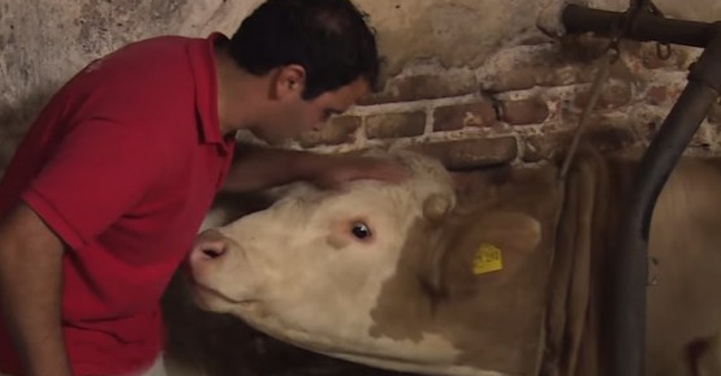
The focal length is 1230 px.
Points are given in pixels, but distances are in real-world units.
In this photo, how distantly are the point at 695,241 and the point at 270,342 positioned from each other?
874mm

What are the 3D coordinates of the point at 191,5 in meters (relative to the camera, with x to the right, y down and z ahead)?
(-0.31, -0.34, 2.28)

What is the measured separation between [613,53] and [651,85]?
5.1 inches

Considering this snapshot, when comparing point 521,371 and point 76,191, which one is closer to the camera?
point 76,191

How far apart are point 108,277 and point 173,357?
2.29 ft

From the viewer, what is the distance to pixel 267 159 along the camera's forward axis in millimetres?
2170

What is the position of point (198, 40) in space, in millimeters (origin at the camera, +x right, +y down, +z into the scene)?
(-242, -220, 1833)

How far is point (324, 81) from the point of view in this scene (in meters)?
1.75

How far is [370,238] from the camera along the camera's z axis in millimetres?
2123

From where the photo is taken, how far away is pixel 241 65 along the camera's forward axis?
5.82 ft

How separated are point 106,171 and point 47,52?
2.38 ft

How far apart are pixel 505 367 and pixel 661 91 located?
0.72 meters

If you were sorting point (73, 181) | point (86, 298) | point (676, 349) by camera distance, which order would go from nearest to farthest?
point (73, 181), point (86, 298), point (676, 349)

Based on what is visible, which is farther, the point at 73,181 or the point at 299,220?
the point at 299,220

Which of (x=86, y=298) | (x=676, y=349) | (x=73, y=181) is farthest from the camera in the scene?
(x=676, y=349)

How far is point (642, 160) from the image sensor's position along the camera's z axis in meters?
2.09

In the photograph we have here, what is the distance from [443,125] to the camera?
8.18 ft

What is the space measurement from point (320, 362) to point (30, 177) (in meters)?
0.98

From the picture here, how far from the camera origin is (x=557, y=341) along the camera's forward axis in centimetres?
226

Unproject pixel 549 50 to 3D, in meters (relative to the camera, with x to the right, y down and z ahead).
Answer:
(0.38, -0.28, 2.50)

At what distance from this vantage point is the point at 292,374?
2.58 m

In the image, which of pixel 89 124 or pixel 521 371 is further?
pixel 521 371

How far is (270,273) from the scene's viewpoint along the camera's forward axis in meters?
2.05
